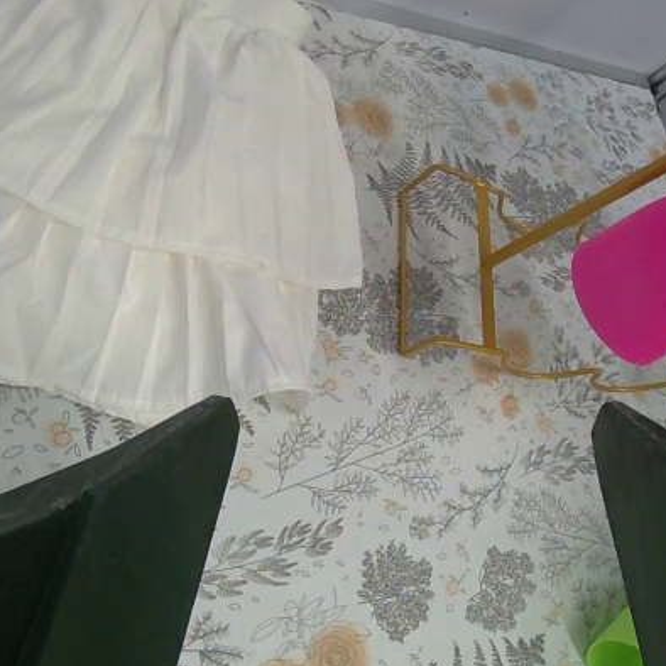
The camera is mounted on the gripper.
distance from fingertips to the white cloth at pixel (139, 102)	13.9 inches
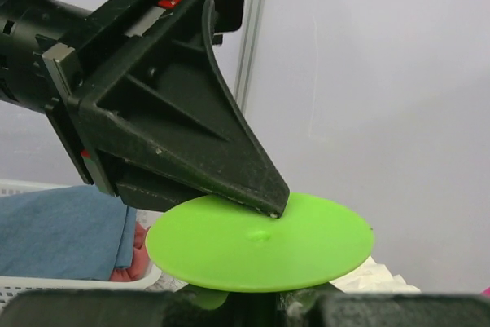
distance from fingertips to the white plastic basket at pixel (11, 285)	12.8 inches
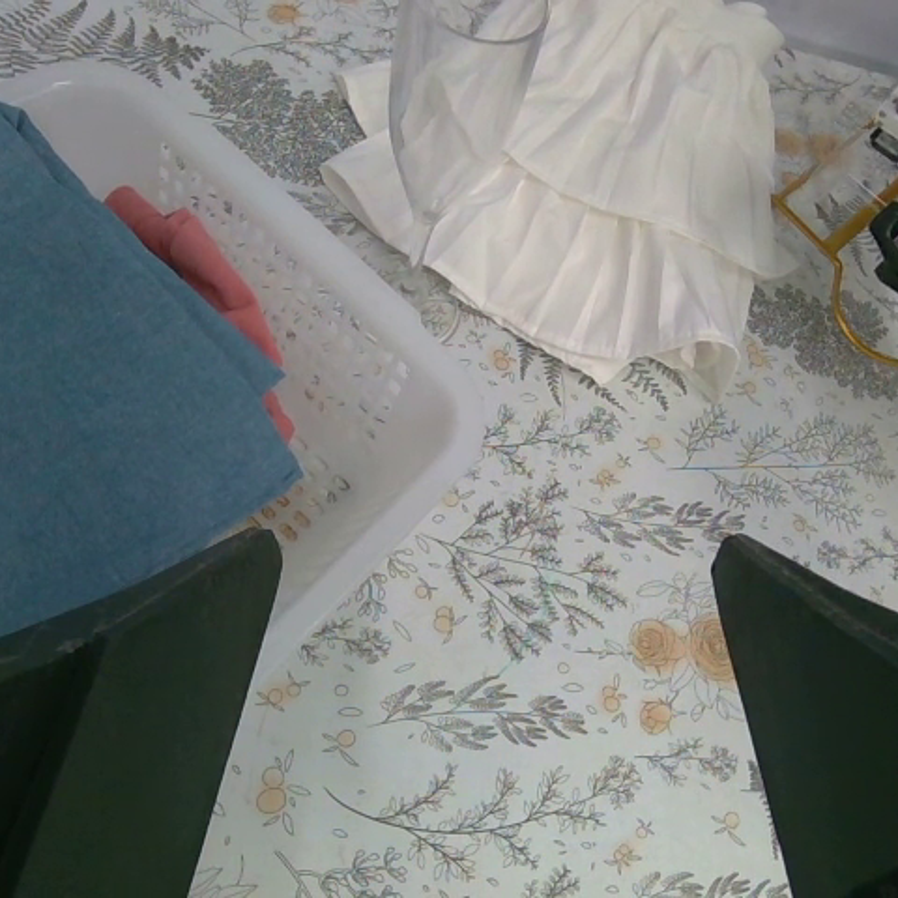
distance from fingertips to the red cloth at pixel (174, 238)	10.8 inches
